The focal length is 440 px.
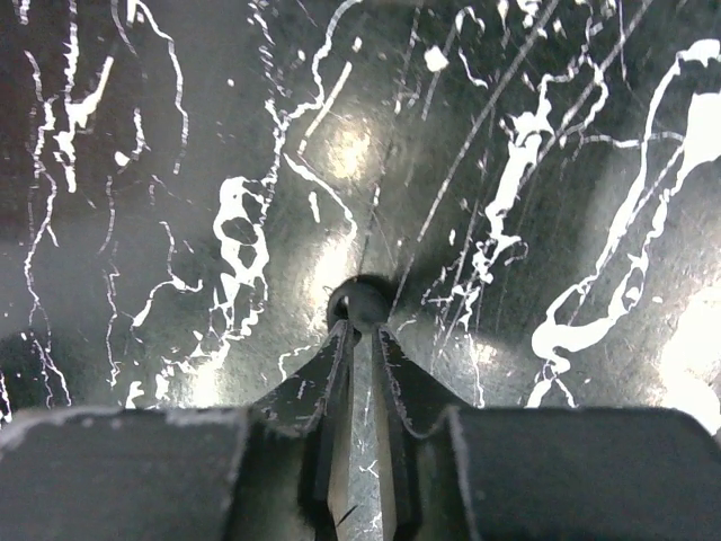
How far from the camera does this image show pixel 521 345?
6.16 inches

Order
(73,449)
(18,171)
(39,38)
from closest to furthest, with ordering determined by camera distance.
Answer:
(73,449) → (39,38) → (18,171)

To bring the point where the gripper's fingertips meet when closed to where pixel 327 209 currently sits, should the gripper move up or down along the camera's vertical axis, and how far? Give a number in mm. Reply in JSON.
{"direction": "up", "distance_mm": 44}

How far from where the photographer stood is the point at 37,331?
0.239 metres

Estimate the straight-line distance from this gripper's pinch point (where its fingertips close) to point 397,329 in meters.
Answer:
0.025

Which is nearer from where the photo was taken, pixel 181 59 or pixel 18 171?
pixel 181 59

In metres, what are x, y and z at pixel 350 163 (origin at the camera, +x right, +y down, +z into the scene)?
(-0.005, -0.039, 0.156)

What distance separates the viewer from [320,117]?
155mm

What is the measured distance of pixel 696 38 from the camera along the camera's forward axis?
0.116m

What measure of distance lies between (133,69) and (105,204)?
6.1 cm

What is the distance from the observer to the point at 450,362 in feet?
0.547

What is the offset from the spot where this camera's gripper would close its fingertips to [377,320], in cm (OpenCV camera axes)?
(0.7, -0.2, 1.7)

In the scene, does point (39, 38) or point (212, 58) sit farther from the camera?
point (39, 38)

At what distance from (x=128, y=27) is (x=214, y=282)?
0.341ft

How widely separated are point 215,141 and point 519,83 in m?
0.111

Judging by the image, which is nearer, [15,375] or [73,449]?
[73,449]

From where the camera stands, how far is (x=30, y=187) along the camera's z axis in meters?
0.208

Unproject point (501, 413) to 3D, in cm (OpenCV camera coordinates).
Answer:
(1.2, 1.2, 3.9)

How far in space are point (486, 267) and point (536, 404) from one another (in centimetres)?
5.5

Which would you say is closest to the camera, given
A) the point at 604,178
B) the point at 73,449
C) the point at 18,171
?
the point at 73,449

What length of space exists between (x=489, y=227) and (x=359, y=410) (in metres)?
0.094

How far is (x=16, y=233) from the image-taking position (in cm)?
22.1

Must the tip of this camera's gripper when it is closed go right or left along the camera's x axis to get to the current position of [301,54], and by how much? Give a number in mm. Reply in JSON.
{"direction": "left", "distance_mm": 20}

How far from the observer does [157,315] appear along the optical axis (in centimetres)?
20.7

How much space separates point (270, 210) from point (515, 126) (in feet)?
0.304

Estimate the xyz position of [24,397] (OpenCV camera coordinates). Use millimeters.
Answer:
(-204, 73, 261)

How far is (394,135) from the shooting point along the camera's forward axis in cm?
14.9
